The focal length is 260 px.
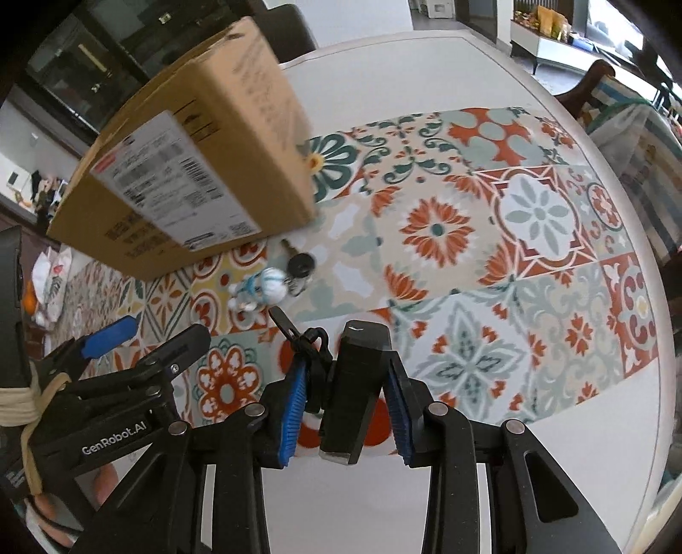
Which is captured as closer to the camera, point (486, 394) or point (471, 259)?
point (486, 394)

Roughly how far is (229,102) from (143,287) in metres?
0.263

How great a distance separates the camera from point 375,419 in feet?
0.498

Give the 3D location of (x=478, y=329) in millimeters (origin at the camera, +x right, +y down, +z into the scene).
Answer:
(84, 23, 150)

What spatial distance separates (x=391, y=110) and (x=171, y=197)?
0.222 meters

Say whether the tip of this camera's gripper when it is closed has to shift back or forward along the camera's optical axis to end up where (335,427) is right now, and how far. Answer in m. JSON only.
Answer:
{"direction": "back", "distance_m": 0.019}

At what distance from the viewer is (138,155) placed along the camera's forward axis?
0.094 meters

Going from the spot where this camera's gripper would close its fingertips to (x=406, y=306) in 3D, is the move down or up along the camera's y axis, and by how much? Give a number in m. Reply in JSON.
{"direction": "up", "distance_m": 0.028}

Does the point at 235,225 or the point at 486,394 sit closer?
the point at 486,394

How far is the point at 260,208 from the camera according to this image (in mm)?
167

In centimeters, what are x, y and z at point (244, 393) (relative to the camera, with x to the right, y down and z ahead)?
(-7.7, 7.6, 17.9)

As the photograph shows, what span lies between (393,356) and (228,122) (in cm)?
13.4

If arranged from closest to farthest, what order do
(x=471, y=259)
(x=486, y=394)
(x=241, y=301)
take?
(x=486, y=394)
(x=471, y=259)
(x=241, y=301)

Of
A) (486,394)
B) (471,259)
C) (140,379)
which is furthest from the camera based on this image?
(471,259)

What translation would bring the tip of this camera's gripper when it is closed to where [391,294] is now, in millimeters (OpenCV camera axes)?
(29, -36, 42)

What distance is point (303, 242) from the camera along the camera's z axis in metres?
0.200

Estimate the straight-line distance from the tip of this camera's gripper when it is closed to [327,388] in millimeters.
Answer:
21

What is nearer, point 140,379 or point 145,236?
point 140,379

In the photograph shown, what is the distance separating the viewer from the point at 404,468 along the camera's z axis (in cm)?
13.8

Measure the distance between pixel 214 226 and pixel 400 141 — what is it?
0.572 feet

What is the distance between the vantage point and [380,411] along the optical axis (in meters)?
0.153

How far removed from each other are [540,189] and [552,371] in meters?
0.142

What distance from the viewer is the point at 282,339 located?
183 millimetres

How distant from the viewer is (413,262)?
0.173 metres

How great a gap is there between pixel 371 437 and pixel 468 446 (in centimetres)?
10.4

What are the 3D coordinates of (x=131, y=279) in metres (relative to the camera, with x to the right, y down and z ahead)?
(-0.284, -0.019, 0.264)

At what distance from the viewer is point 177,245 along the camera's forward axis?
0.188 m
